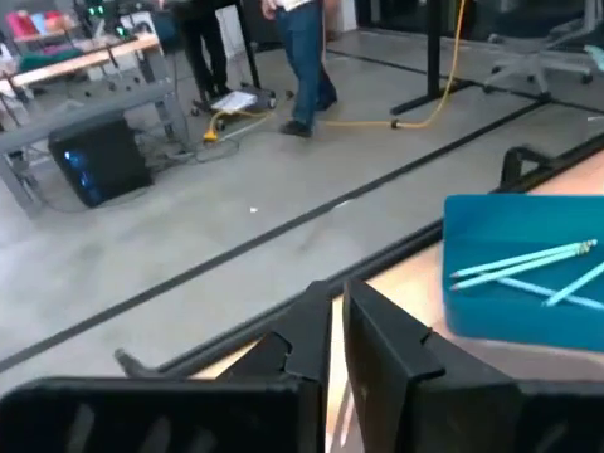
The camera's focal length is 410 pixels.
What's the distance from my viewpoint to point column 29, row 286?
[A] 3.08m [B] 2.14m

[B] 2.14m

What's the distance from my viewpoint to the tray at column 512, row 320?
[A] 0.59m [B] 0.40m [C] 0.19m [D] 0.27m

[B] 0.40m

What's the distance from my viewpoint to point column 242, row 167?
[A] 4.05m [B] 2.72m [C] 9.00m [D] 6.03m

[B] 2.72m

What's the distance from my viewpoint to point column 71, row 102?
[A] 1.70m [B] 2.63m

[B] 2.63m

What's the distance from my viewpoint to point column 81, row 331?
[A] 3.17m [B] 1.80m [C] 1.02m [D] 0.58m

[B] 1.80m

